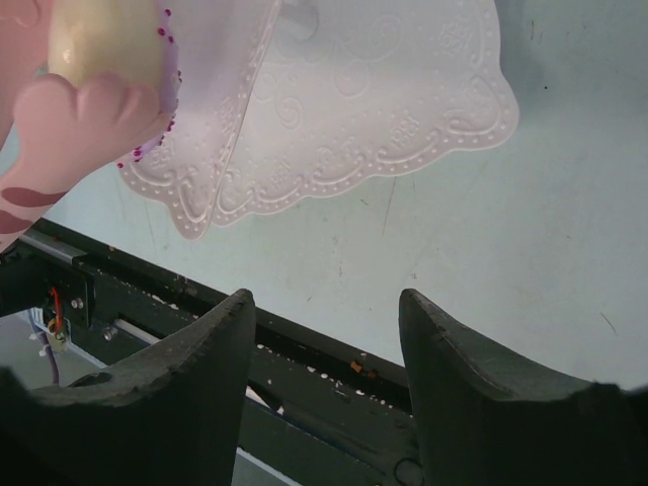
Query: For pixel (362, 105) and pixel (345, 410), whose distance to the camera is larger? Answer in a sentence.
Result: It would be pixel (345, 410).
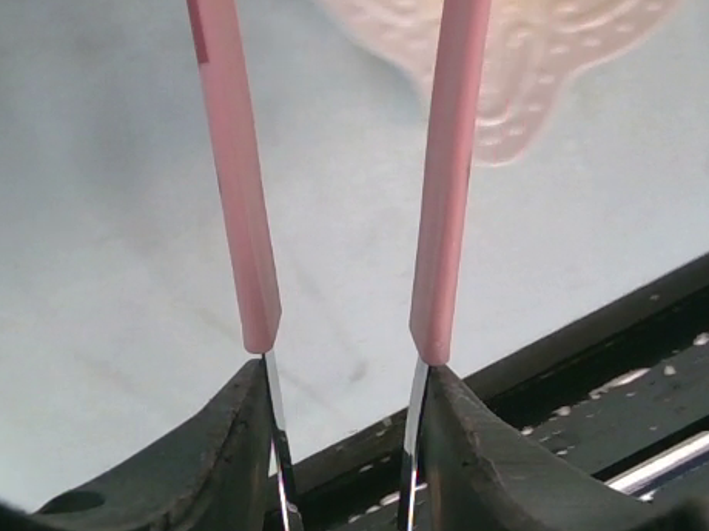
Query: For pixel (498, 348) and pixel (42, 145), whose distance to the camera is larger? Answer in a sentence.
Result: It would be pixel (498, 348).
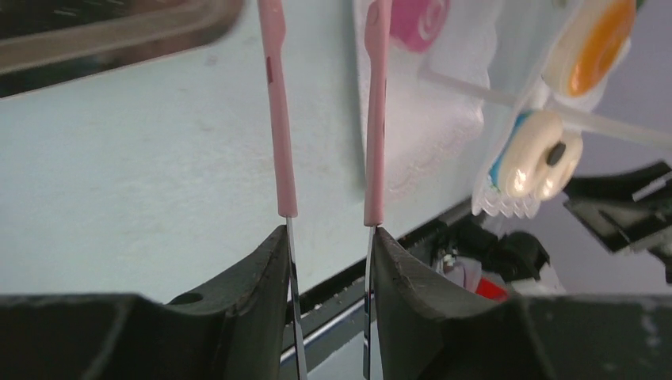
Query: For pixel (511, 278) and pixel (448, 93), whose distance to the camera is larger? Answer in a sentence.
Result: It would be pixel (511, 278).
